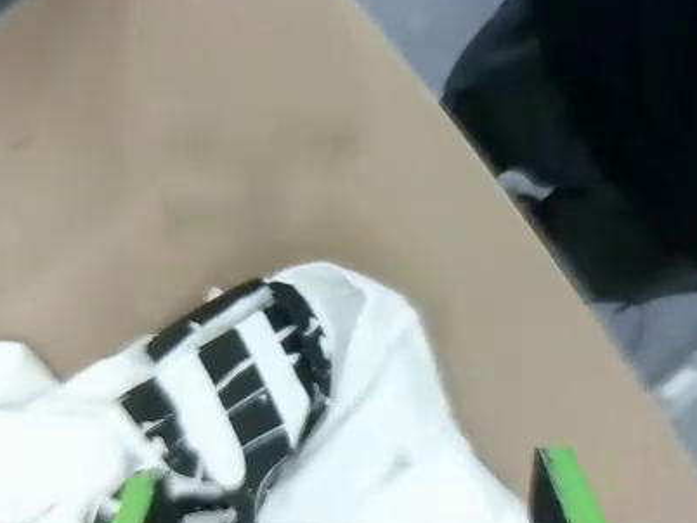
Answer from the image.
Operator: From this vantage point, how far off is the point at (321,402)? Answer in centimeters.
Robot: It's 25.4cm away.
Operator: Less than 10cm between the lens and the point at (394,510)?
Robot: No.
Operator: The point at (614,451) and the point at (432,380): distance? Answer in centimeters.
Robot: Roughly 15.2cm in a straight line.
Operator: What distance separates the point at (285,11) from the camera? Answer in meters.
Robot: About 0.334m from the camera.
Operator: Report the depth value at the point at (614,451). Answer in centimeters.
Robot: Roughly 35.2cm.
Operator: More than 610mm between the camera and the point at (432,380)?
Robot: No.
